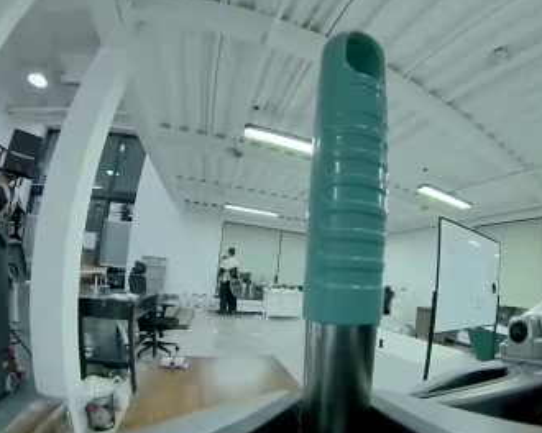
How far apart are pixel (158, 323) and pixel (145, 79) in real space, point to point? In feet, please. Leave out the unit. 8.6
How far does pixel (227, 63) lie from the point of view of this shot? In feet, please. Leave out the unit. 6.9
What is the depth value of the mop handle? In feet, please. Leave out the unit. Don't guess: give "skip" if it isn't shown. 0.2
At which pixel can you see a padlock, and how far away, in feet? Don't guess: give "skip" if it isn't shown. skip
